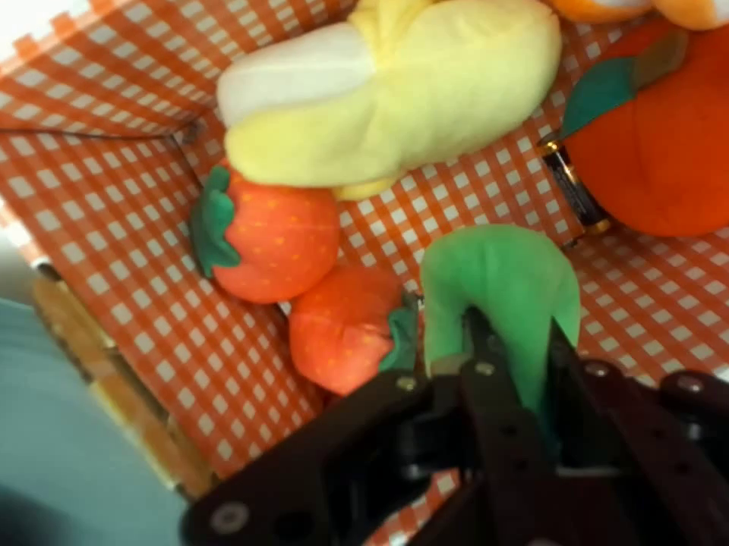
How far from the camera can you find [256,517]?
0.282 feet

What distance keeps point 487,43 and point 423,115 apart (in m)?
0.031

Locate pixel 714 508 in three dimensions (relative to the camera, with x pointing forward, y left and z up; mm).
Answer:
(74, -49, -33)

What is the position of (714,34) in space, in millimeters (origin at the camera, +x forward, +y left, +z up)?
(166, -108, 74)

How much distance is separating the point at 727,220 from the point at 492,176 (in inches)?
3.57

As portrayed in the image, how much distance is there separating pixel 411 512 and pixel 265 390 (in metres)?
0.067

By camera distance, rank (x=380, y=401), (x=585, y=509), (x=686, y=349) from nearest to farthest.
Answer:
(x=585, y=509) < (x=380, y=401) < (x=686, y=349)

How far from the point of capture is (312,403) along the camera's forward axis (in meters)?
0.232

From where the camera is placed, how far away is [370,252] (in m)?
0.244

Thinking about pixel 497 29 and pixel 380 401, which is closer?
pixel 380 401

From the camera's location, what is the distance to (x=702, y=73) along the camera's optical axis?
0.535 ft

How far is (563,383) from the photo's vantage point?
5.11 inches

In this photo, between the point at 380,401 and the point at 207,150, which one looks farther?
the point at 207,150

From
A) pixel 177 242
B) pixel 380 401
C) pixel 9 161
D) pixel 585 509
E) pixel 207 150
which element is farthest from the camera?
pixel 207 150

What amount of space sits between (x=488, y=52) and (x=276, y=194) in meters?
0.083

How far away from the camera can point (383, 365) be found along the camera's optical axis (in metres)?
0.204

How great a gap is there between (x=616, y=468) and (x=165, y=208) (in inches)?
6.69

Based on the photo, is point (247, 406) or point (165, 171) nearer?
point (247, 406)

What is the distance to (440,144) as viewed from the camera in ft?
0.625

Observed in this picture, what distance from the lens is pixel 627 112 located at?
0.174 metres

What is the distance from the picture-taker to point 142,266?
7.15 inches

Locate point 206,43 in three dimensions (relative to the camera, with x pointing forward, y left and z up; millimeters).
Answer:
(171, 47, 69)

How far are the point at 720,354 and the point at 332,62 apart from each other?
0.153 meters
